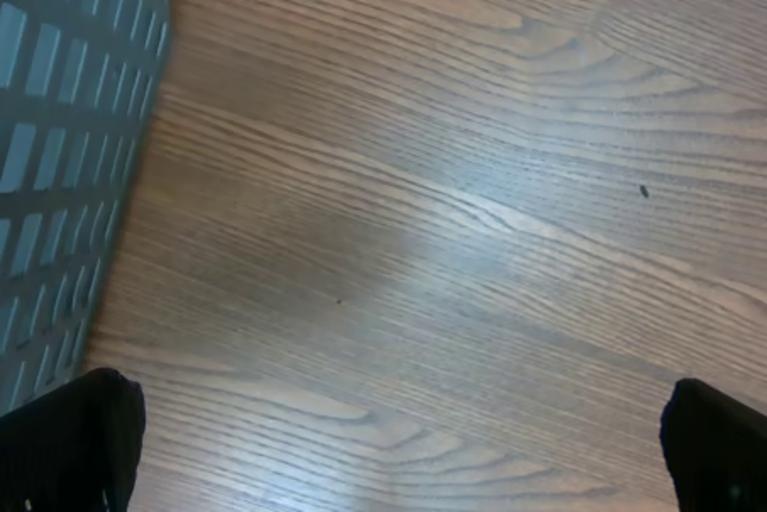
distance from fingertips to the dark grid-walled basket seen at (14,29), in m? 0.180
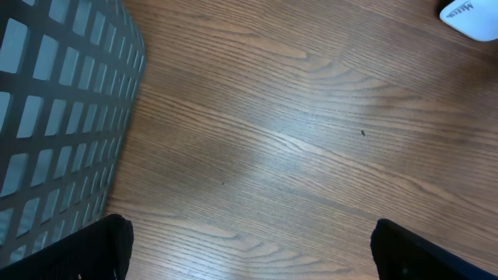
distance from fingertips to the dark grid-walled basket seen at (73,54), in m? 0.180
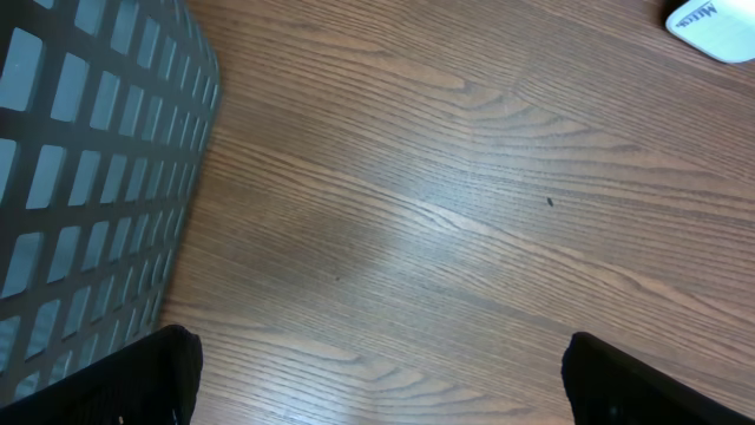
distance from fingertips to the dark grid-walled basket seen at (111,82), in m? 0.180
